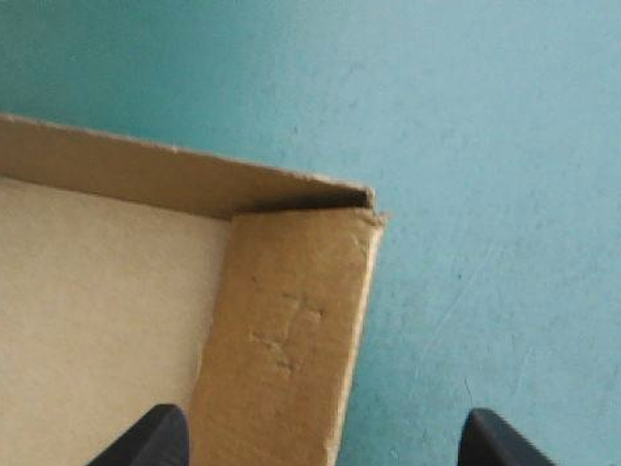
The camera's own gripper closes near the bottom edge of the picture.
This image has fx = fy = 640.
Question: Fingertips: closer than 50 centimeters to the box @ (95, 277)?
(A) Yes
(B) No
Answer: (A) Yes

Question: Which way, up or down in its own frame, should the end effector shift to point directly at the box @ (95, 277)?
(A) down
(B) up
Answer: (A) down

